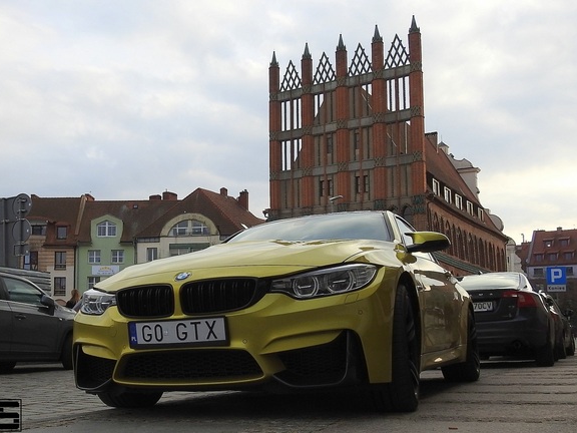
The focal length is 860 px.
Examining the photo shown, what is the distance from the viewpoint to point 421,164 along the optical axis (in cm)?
6386

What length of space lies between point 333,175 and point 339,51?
993 cm

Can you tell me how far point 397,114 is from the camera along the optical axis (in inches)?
2552

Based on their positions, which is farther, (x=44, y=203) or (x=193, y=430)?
(x=44, y=203)

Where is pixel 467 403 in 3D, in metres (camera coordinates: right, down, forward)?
(1.15, 1.21, 5.54)

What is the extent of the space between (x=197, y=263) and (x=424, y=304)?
1588 mm

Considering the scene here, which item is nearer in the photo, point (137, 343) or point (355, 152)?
point (137, 343)

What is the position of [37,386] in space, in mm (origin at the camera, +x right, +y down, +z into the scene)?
(-2754, 1864, 9460)

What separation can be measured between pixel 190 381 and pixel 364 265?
1.14 m

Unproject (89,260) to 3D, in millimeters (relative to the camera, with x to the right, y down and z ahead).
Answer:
(-17157, 3760, 74330)

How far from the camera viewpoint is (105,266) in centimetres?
7413

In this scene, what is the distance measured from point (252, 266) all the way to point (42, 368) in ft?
34.7

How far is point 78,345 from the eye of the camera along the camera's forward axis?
16.9ft

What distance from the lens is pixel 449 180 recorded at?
77.0 metres

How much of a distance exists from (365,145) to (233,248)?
60.8m

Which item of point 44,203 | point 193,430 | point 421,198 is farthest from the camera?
point 44,203

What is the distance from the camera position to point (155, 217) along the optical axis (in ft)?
250

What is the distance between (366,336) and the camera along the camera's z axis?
454 centimetres

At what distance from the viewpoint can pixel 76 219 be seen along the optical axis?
2991 inches

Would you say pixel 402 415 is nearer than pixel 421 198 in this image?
Yes

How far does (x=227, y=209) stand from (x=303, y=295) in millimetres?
71258

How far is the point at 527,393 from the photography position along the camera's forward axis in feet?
20.6

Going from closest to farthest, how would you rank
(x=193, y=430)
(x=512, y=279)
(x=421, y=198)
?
1. (x=193, y=430)
2. (x=512, y=279)
3. (x=421, y=198)
